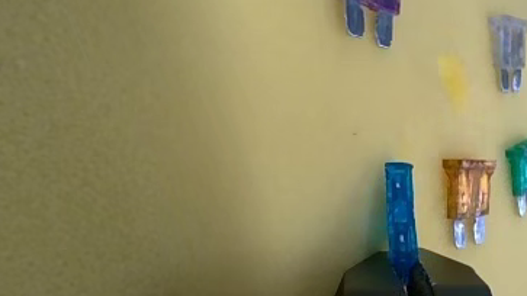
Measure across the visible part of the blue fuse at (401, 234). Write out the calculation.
Actual span ≈ 2.1 cm
Edges: (397, 161), (405, 281)
Apparent span = √((405 − 397)² + (281 − 161)²) = 120 px
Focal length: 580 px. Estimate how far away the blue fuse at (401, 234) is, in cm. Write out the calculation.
Distance from the camera = focal length × actual span ÷ apparent span = 580 × 2.1 ÷ 120 = 10.2 cm
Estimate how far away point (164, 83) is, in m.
0.067
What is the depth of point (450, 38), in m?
0.125
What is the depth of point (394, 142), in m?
0.105
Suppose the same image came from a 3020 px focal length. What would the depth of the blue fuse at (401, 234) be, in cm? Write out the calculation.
Distance from the camera = focal length × actual span ÷ apparent span = 3020 × 2.1 ÷ 120 = 52.9 cm
